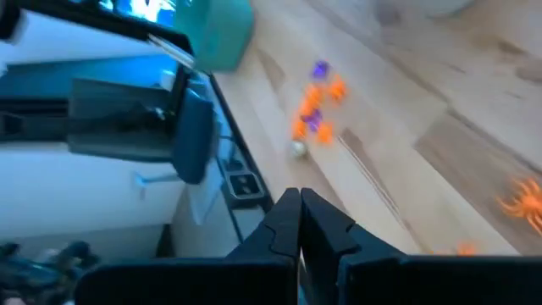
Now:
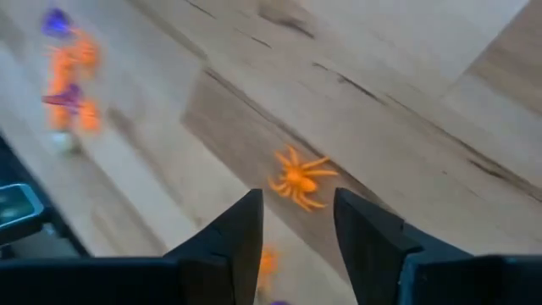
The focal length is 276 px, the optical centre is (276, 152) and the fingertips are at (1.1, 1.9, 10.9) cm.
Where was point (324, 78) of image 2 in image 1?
out of view
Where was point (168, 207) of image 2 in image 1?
[379, 209]
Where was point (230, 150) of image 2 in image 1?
[460, 174]
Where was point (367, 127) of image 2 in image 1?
out of view
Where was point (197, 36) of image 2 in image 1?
[444, 86]
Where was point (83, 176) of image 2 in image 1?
[304, 175]
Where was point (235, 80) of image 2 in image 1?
[479, 122]
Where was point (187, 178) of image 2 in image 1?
[406, 189]
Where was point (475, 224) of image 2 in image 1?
out of view
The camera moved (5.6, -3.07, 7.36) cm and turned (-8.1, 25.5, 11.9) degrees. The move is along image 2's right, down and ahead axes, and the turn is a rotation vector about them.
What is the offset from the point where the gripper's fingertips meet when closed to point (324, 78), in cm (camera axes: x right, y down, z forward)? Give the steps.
Match in image 1: out of view, so can't triangulate
Depth by eye ≈ 11.8 cm
Right of the camera = (x - centre x) × depth / focal length = (324 - 276) × 11.8 / 276 = 2.1 cm
Down from the camera = (y - centre y) × depth / focal length = (78 - 152) × 11.8 / 276 = -3.2 cm
From the fingertips = (right, down, depth) - fingertips = (2.1, -3.2, 11.8) - (1.1, 1.9, 10.9) = (1.0, -5.1, 0.9) cm
If I closed now, would that point be between the fingertips? no
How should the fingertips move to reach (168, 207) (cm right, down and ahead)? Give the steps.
Match in image 1: (379, 209)
Lens distortion: small
Corrected for the turn = (379, 209) rotated by (8.1, -25.5, -11.9) degrees = (257, 158)
Shift in x = 257 - 168 = 89 px
Pixels from centre = 257 - 276 = -19 px
Depth = (focal length × move right - pixels from centre × move ahead) / shift = (276 × 5.6 - (-19) × 7.36) / 89 = (1545.6 - (-139.84)) / 89 = 1685.44 / 89 = 18.9 cm
Right of the camera = (x - centre x) × depth / focal length = (168 - 276) × 18.9 / 276 = -7.4 cm
Down from the camera = (y - centre y) × depth / focal length = (207 - 152) × 18.9 / 276 = 3.8 cm
From the fingertips = (right, down, depth) - fingertips = (-7.4, 3.8, 18.9) - (1.1, 1.9, 10.9) = (-8.5, 1.9, 8.0) cm
If I closed now, would that point be between the fingertips? no
